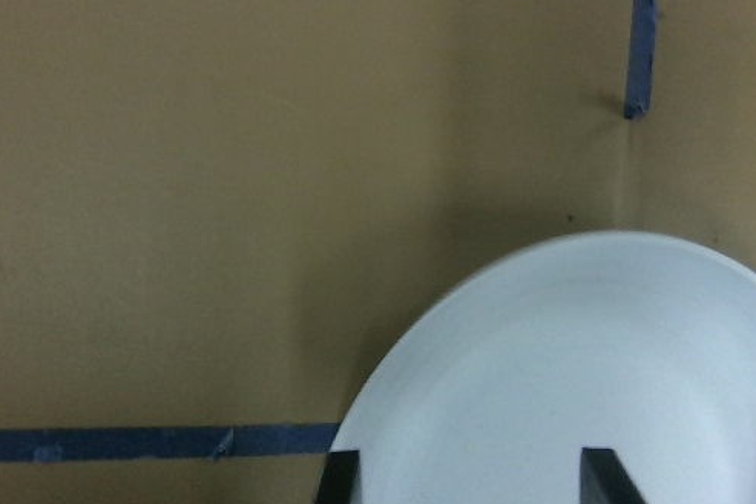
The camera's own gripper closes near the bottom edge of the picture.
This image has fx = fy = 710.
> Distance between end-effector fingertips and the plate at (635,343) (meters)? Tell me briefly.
0.118 meters, roughly.
